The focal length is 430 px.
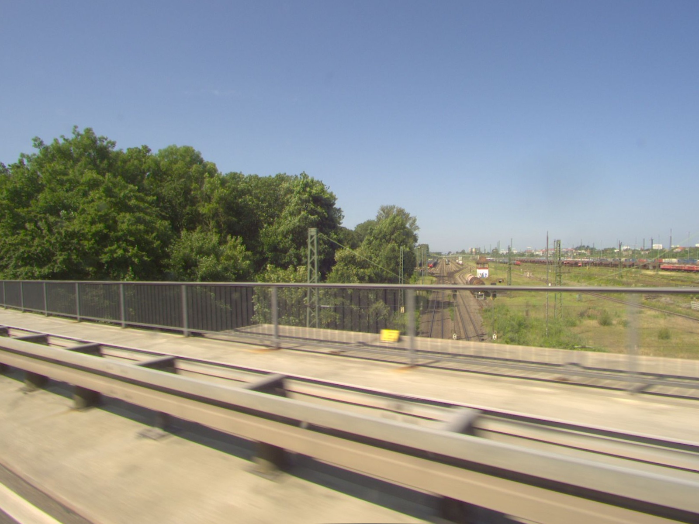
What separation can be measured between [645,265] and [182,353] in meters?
18.1

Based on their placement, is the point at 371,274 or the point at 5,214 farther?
the point at 371,274

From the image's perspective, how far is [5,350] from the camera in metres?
5.02

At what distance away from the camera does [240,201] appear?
64.8 metres

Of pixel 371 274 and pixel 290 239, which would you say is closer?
pixel 371 274

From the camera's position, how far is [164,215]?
52567 mm

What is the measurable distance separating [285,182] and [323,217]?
8.31 m

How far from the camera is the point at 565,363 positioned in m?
33.0

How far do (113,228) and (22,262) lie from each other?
604 centimetres

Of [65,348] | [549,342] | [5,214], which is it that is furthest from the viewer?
[549,342]

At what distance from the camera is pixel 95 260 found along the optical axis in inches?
1152

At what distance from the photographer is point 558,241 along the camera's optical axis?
187ft

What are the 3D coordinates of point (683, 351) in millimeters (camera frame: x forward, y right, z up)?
(40829, 32968, -8457)

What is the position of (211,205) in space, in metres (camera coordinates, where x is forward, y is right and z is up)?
(52.09, -16.44, 6.45)

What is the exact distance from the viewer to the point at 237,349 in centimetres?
681

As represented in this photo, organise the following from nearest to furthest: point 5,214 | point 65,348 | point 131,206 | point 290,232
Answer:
point 65,348 < point 5,214 < point 131,206 < point 290,232

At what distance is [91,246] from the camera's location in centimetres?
3069

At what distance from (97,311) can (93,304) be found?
366 mm

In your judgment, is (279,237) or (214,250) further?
(279,237)

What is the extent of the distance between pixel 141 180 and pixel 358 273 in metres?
29.2

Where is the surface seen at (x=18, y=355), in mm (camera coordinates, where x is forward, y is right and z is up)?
(4724, -3532, -962)

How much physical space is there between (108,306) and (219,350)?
4.79m

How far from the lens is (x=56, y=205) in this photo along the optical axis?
33.8m
